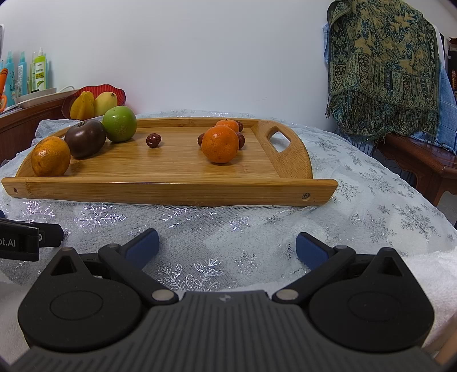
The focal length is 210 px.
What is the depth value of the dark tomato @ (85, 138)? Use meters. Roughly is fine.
0.23
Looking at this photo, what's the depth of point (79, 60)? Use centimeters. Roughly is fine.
59
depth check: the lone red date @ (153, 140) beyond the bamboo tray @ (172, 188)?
yep
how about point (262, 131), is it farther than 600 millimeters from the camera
nope
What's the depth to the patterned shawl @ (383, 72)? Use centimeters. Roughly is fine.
52
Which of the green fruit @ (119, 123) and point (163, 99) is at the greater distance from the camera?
point (163, 99)
